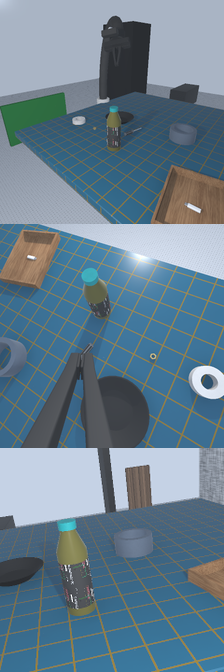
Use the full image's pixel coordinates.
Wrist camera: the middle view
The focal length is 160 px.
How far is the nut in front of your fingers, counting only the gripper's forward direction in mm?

217

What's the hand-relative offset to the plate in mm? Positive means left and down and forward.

-72, 256, 143

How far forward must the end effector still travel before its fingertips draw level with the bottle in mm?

217

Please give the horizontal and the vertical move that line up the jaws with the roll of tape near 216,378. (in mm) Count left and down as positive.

-262, 170

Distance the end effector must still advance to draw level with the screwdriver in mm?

242

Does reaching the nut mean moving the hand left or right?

right

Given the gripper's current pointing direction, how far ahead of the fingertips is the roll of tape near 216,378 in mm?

157

